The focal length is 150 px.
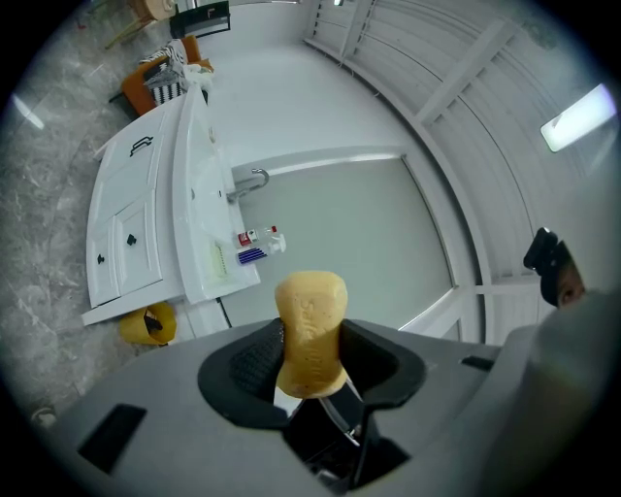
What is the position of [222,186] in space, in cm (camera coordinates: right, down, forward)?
(-46.9, -32.3, 68.3)

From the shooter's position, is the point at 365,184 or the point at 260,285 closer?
the point at 260,285

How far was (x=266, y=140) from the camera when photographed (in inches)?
35.83

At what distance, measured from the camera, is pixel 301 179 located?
1.08m

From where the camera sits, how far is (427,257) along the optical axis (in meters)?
1.18

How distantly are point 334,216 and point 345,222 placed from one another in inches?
3.91

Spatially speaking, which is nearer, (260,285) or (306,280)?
(306,280)

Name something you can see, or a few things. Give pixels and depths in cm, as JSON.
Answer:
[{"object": "dish", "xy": [218, 260], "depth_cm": 43.7}]

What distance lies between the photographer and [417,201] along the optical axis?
4.206 ft

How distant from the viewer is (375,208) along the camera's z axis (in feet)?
3.80

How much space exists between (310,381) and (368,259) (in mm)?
1068

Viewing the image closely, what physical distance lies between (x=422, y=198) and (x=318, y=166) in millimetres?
1157

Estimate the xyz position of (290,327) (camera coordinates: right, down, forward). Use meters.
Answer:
(-0.013, 0.050, 0.085)

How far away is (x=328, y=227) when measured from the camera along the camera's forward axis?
104.6 centimetres

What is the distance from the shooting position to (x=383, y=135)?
45.72 inches

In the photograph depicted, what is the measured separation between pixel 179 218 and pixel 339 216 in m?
0.97

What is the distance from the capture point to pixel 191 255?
0.886 feet

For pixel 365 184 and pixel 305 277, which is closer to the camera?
pixel 305 277
